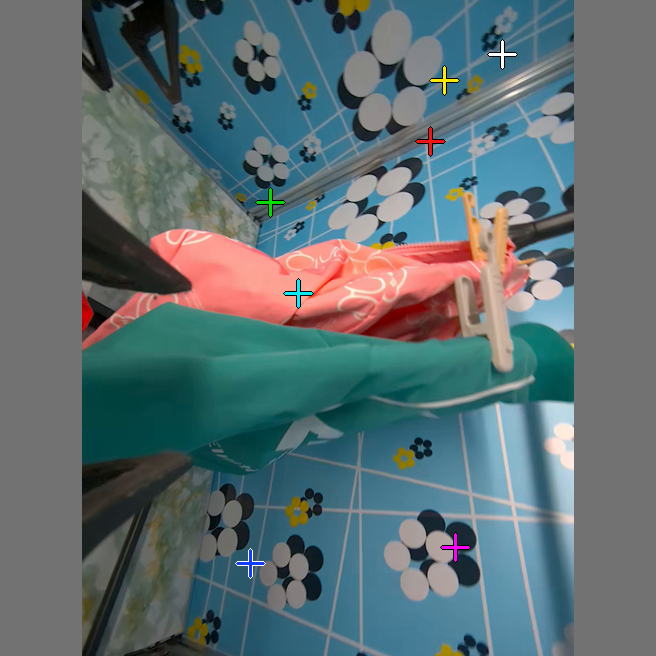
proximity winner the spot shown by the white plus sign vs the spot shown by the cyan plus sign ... The spot shown by the cyan plus sign
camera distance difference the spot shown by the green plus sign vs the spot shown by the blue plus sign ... 52.0 cm
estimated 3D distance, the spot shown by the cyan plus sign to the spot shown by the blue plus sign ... 59.6 cm
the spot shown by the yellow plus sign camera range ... 73.7 cm
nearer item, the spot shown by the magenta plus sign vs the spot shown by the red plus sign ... The spot shown by the magenta plus sign
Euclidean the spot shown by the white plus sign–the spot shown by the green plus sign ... 65.3 cm
